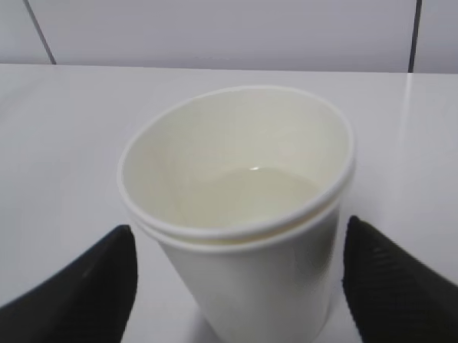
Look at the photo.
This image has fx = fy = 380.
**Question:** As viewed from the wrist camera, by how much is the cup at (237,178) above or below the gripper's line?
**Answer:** Up 0.004 m.

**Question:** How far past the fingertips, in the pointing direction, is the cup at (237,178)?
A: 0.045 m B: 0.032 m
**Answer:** A

